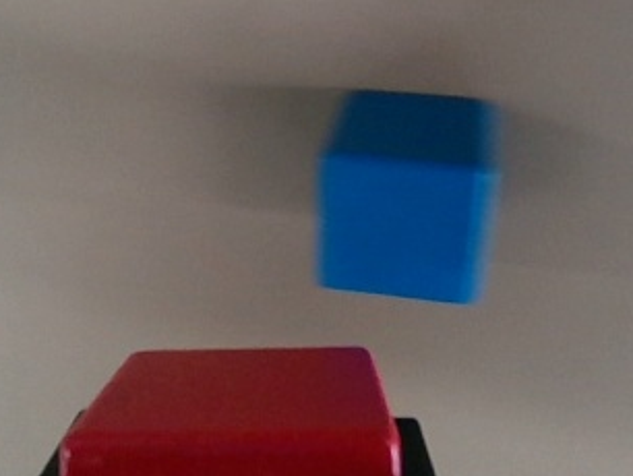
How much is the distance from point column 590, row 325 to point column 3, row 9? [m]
Approx. 0.246 meters
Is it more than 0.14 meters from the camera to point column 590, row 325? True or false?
True
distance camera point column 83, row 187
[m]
Approx. 0.317 meters
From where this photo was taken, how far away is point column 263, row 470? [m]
Approx. 0.117 meters
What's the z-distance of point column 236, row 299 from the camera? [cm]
Approx. 33.3 centimeters
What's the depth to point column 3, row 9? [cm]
Approx. 28.0 centimeters
